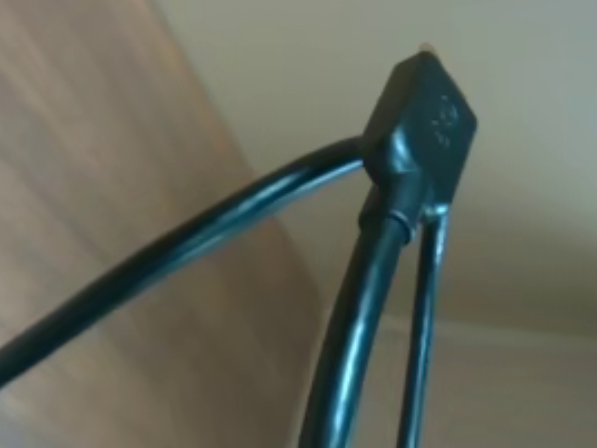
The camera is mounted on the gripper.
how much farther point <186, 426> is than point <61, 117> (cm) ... 19
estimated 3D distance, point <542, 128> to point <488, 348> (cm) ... 43
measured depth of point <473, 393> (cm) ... 100
